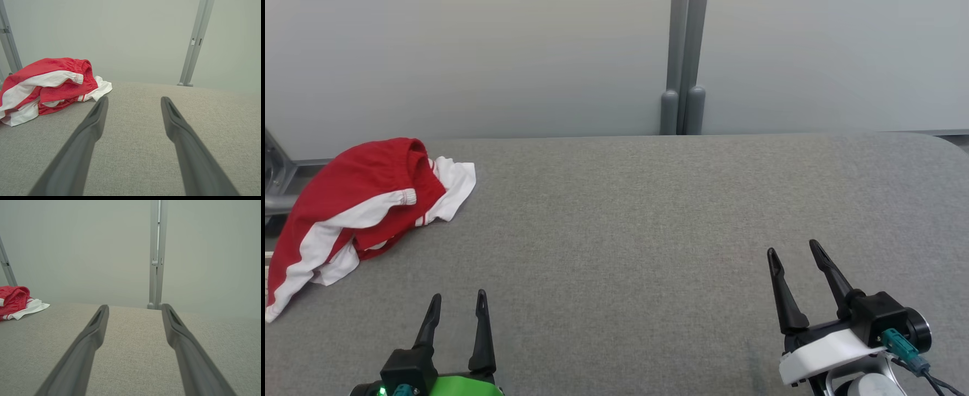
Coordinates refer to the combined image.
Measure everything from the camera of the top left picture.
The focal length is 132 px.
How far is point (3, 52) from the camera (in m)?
0.656
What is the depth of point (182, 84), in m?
0.782
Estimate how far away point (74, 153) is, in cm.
6.3
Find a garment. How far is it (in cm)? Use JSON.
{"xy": [46, 86], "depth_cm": 26.2}
